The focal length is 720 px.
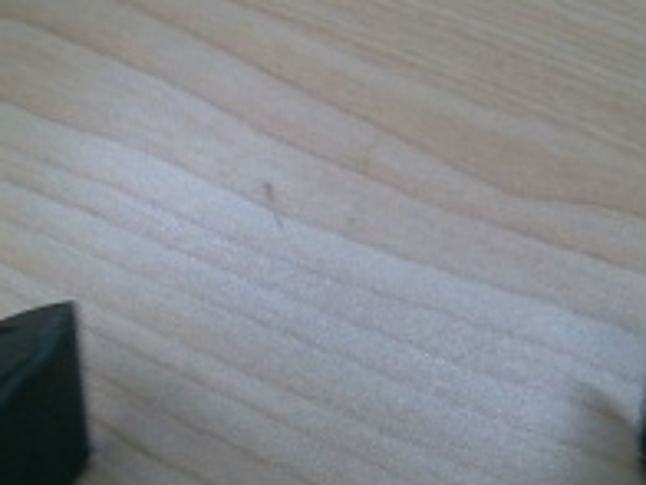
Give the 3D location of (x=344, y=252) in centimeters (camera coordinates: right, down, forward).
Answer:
(0.3, 0.2, 11.8)

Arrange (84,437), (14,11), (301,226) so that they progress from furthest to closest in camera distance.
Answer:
(14,11)
(301,226)
(84,437)

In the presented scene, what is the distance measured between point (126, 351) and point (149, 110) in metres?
0.049

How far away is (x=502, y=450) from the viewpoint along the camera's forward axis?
0.100 meters

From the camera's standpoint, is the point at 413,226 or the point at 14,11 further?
the point at 14,11

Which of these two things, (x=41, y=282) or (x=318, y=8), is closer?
(x=41, y=282)

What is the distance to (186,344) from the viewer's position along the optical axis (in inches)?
4.27

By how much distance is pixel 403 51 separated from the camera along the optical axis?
0.470ft

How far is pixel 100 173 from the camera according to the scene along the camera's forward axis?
12.6cm

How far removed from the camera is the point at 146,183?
12.5 centimetres

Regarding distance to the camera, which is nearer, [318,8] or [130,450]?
[130,450]

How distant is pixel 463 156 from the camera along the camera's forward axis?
129 millimetres

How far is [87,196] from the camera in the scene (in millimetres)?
123

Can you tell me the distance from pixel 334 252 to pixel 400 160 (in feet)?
0.075

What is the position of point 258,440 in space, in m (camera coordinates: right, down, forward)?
(-0.009, 0.028, 0.100)

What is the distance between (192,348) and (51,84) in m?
0.063

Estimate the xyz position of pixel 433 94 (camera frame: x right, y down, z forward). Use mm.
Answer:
(21, -28, 137)

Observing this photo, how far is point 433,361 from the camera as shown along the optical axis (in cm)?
10.8

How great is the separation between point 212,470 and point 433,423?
32 mm

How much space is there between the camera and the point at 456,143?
131 millimetres

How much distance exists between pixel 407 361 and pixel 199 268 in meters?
0.036

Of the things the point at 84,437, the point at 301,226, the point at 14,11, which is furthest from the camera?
the point at 14,11

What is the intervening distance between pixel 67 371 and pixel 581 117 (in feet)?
0.334
